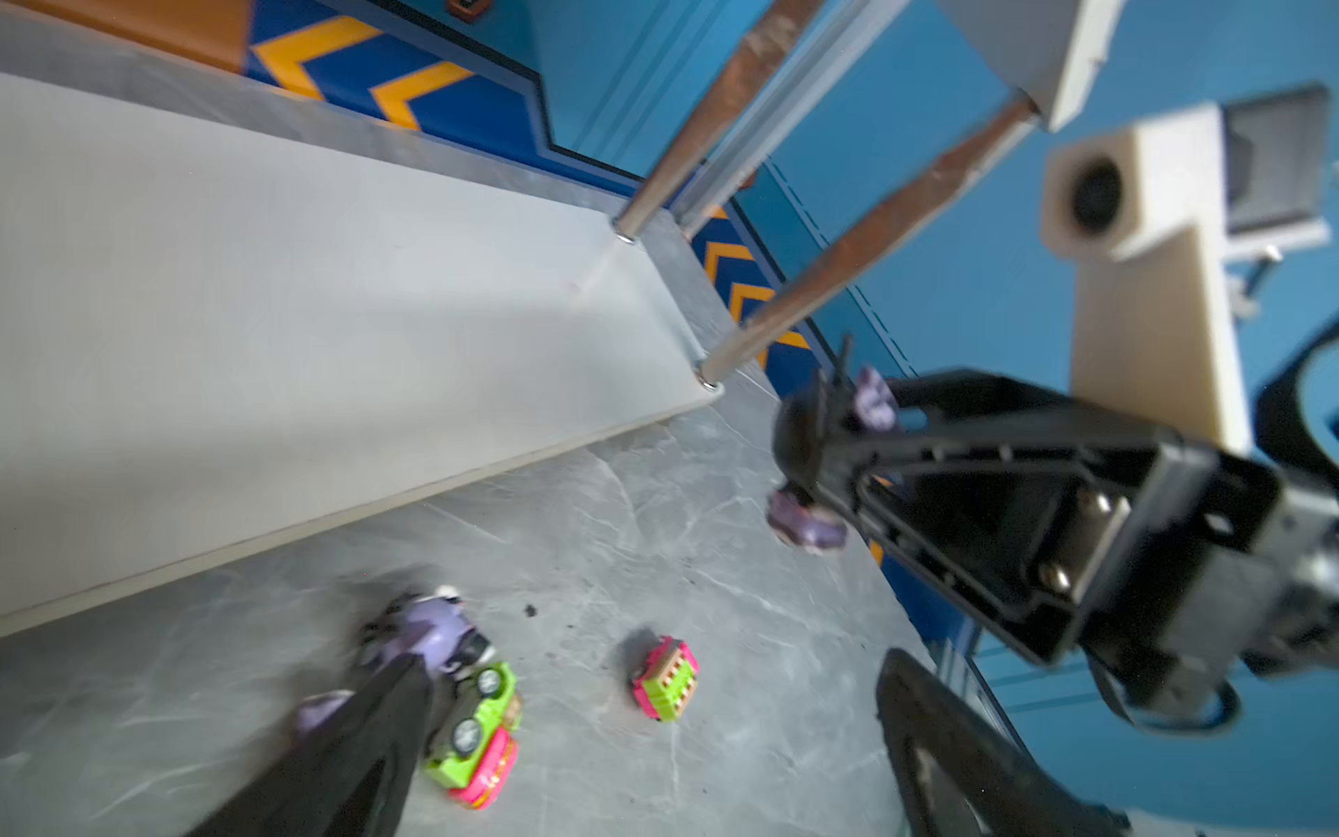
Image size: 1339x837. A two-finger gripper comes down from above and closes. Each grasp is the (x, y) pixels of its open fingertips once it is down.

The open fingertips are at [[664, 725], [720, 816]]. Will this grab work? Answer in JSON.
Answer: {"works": false, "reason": "misses"}

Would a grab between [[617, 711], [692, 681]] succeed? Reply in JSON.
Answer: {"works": true}

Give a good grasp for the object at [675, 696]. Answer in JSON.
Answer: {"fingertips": [[622, 637], [688, 727]]}

